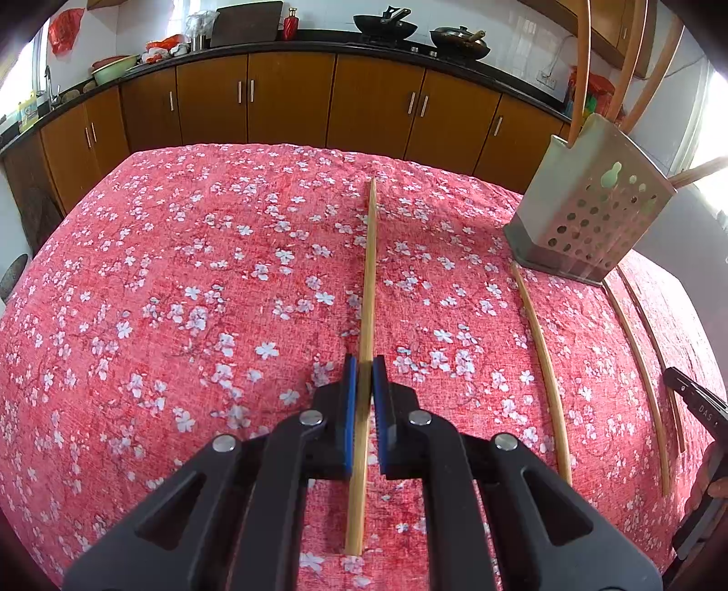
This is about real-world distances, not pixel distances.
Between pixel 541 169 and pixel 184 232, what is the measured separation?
0.280 m

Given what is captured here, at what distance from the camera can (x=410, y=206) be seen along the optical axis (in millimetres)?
228

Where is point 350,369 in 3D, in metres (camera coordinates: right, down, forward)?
(-0.005, 0.028, 0.107)

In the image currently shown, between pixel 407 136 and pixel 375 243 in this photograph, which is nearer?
pixel 375 243

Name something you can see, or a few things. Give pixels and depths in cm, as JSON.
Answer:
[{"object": "perforated grey utensil holder", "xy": [587, 205], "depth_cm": 15.3}, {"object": "bamboo chopstick", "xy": [369, 273], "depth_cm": 16.7}]

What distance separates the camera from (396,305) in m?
0.159

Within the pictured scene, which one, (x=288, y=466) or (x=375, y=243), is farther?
(x=375, y=243)

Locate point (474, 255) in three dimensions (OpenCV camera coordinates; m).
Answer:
(0.086, -0.032, 0.202)

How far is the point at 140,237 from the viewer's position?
0.523 feet

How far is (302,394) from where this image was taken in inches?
4.63

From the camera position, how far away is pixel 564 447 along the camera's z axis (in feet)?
0.356

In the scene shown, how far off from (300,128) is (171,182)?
1.095 meters

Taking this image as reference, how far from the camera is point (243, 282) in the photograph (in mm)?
150

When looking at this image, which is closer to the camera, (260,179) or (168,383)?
(168,383)

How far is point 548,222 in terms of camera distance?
176mm

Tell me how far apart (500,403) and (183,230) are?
0.233m

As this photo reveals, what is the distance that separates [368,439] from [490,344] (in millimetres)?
91

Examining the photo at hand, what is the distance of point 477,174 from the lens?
127.5 centimetres
